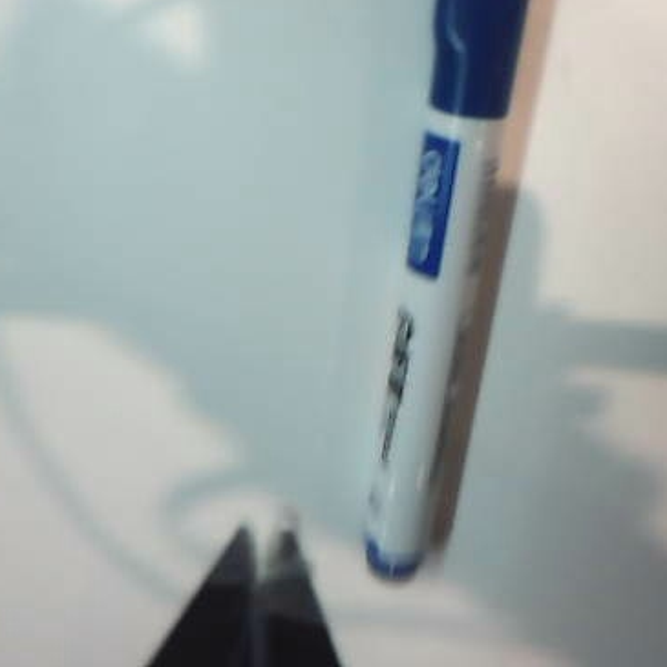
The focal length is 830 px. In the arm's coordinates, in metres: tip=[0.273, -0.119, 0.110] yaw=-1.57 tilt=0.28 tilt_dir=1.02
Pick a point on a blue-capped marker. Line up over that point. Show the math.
Blue-capped marker: at (446, 247)
Spot straight below the gripper: (392, 285)
Offset right in the picture ≈ 0.011 m
Offset up in the picture ≈ 0.012 m
Picture right, in the arm's axes = (cos(yaw), sin(yaw)) = (cos(-1.57), sin(-1.57)) = (0.001, -1.000)
Picture up, in the arm's axes = (-sin(yaw), cos(yaw)) = (1.000, 0.001)
Move = offset right × picture right + offset up × picture up = 0.011 × (0.001, -1.000) + 0.012 × (1.000, 0.001) = (0.012, -0.011) m
New position = tip + move = (0.273, -0.119) + (0.012, -0.011) = (0.285, -0.130) m
Length of the move = √(0.012² + (-0.011)²) = 0.016 m
Lined up already (within 0.02 m)? 0.016 < 0.02, so yes
